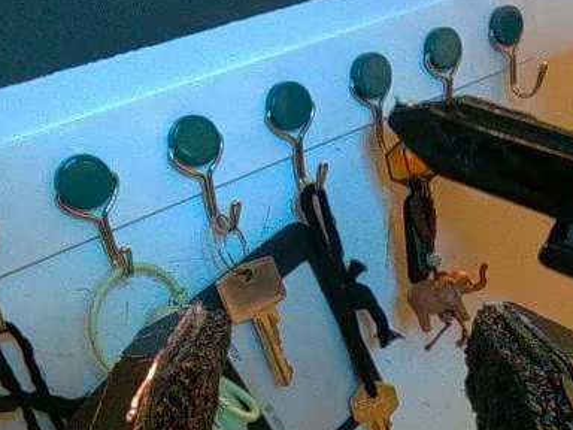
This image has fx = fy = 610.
Of the point at column 275, row 120 and the point at column 145, row 391, which sits deeper in the scene? Answer: point at column 275, row 120
the depth at the point at column 264, row 417 (centimeters)? Answer: 25.1
Tell me the distance between the point at column 242, row 39 and the point at column 145, row 391. Give it in centimeters. Answer: 18.4
